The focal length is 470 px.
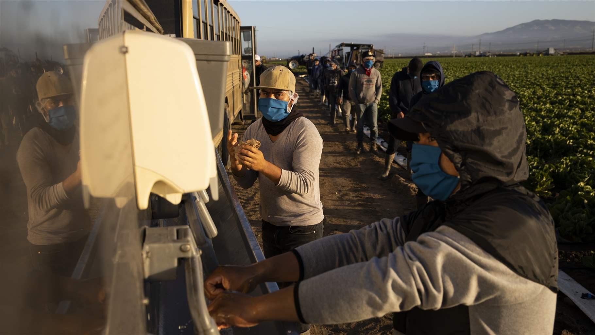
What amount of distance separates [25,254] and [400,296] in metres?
0.90

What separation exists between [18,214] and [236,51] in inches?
500

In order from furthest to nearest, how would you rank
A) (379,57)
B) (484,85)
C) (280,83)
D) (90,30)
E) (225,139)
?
(379,57)
(225,139)
(280,83)
(484,85)
(90,30)

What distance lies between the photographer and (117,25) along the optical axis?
1.41 metres

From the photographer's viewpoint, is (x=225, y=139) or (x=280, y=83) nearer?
(x=280, y=83)

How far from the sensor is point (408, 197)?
745 centimetres

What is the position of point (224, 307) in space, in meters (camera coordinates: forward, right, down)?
(1.42, -0.22, 0.42)

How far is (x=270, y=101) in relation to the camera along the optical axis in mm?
3174

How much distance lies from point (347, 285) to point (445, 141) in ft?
1.80

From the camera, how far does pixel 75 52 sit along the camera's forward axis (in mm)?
1023

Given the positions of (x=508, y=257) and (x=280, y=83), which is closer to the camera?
(x=508, y=257)

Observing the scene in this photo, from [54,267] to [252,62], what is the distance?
1401 centimetres

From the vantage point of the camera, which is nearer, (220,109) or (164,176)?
(164,176)

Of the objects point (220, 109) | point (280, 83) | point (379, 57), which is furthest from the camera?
point (379, 57)

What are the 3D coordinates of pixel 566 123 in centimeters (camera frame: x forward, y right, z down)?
(1280, 727, -120)

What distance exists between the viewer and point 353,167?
951 centimetres

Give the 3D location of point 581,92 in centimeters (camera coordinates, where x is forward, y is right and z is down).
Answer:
(2186, 1308, -346)

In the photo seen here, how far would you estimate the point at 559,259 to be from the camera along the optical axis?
5.33m

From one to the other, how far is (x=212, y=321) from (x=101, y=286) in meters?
0.37

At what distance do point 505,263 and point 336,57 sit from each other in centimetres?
3856

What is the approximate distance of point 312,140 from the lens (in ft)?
10.0

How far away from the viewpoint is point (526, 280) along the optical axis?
135cm

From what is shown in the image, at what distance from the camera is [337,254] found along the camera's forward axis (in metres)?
1.83
